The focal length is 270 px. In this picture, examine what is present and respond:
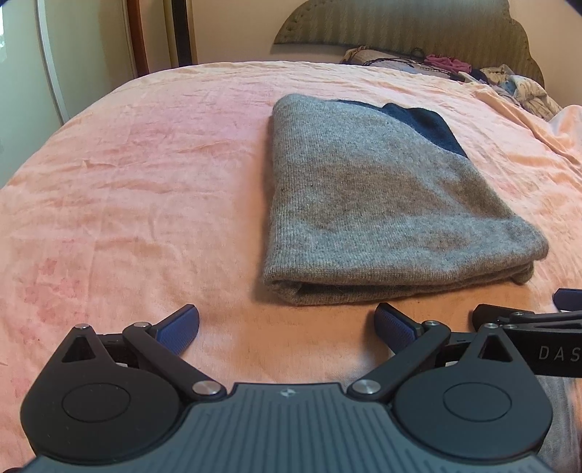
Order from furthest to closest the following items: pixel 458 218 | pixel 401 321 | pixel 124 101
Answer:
1. pixel 124 101
2. pixel 458 218
3. pixel 401 321

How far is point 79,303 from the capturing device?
136 millimetres

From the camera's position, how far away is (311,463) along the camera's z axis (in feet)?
0.124

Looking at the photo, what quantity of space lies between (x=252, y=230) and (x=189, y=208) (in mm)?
56

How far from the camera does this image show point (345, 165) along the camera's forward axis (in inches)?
7.13

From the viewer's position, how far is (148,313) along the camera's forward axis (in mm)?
138

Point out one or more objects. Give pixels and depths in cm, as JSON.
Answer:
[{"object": "pink bedspread", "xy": [145, 182], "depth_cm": 22.3}, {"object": "grey sweater", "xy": [381, 204], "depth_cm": 17.2}]

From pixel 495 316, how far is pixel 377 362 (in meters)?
0.078

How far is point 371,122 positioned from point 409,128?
4.3 centimetres

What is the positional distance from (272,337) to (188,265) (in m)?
0.070

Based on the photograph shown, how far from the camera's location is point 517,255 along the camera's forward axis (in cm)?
13.2

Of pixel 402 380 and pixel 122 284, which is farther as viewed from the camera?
pixel 122 284

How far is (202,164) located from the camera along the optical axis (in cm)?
24.3

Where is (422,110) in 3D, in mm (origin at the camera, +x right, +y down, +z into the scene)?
(167, -163, 279)

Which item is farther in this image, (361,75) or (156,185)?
(361,75)

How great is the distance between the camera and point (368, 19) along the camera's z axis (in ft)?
3.293

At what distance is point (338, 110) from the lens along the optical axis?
0.231 m

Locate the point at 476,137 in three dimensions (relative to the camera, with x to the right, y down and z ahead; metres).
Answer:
(0.288, -0.159, 0.318)
